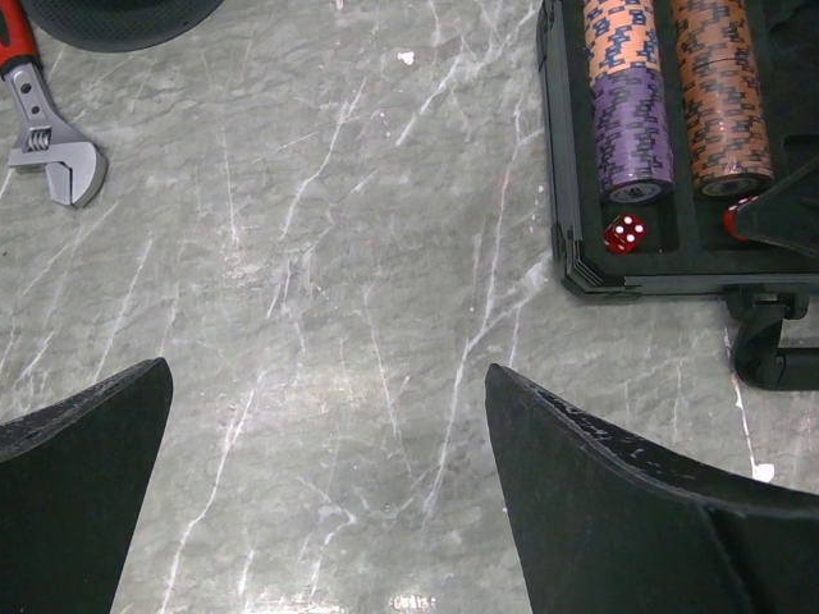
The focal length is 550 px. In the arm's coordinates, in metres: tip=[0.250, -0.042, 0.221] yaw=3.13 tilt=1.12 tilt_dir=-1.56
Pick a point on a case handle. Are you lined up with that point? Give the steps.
Case handle: at (806, 360)
Going straight down, the gripper lands at: (359, 413)
Gap right in the image ≈ 0.261 m
Gap up in the image ≈ 0.029 m
Image right, in the arm's axes = (cos(yaw), sin(yaw)) = (cos(3.13), sin(3.13)) = (-1.000, 0.012)
Image up, in the arm's axes = (-sin(yaw), cos(yaw)) = (-0.012, -1.000)
Move = gap right · image right + gap up · image up = 0.261 · (-1.000, 0.012) + 0.029 · (-0.012, -1.000) = (-0.261, -0.026) m
New position = tip + move = (0.250, -0.042) + (-0.261, -0.026) = (-0.011, -0.068) m
Length of the move = √((-0.261)² + (-0.026)²) = 0.262 m
Lined up (within 0.02 m)? 0.262 ≥ 0.02, so no
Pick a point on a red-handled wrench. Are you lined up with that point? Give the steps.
Red-handled wrench: at (42, 115)
Going straight down, the gripper lands at: (359, 413)
Gap right in the image ≈ -0.232 m
Gap up in the image ≈ 0.213 m
Image right, in the arm's axes = (cos(yaw), sin(yaw)) = (cos(3.13), sin(3.13)) = (-1.000, 0.012)
Image up, in the arm's axes = (-sin(yaw), cos(yaw)) = (-0.012, -1.000)
Move = gap right · image right + gap up · image up = -0.232 · (-1.000, 0.012) + 0.213 · (-0.012, -1.000) = (0.229, -0.216) m
New position = tip + move = (0.250, -0.042) + (0.229, -0.216) = (0.479, -0.258) m
Length of the move = √(0.229² + (-0.216)²) = 0.315 m
Lined up (within 0.02 m)? 0.315 ≥ 0.02, so no
